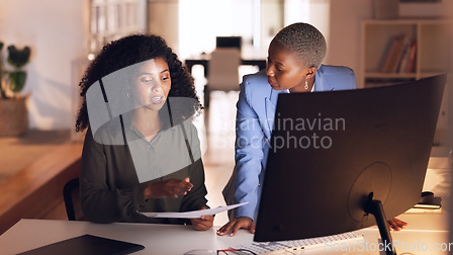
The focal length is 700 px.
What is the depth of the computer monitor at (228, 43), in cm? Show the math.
Edges: (215, 42), (241, 42)
Real size ≈ 34.6 cm
Apparent size = 241 − 215 = 26 px
Distance from the camera = focal length × real size ÷ apparent size = 700 × 34.6 ÷ 26 = 931.5 cm
